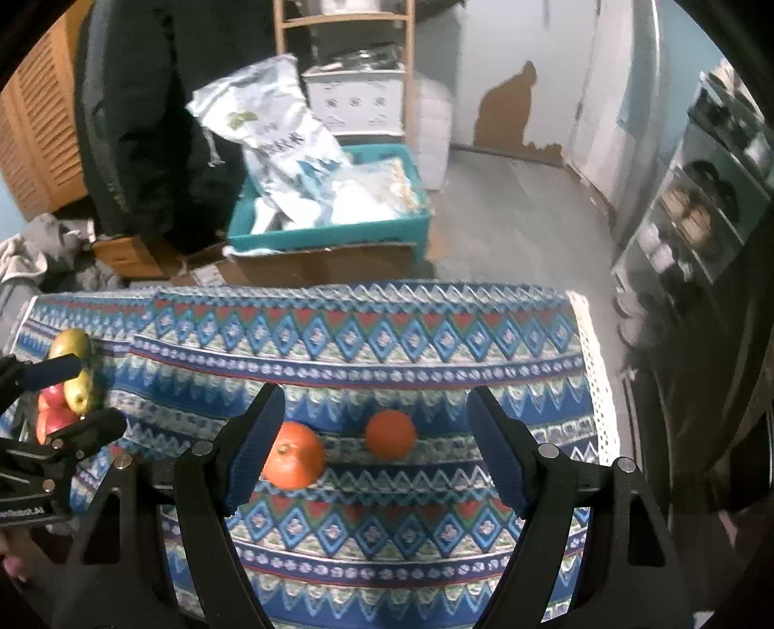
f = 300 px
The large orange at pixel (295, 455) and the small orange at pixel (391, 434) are 84 mm apart.
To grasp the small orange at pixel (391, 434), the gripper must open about 47 mm.
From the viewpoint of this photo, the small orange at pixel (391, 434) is 245 mm away.
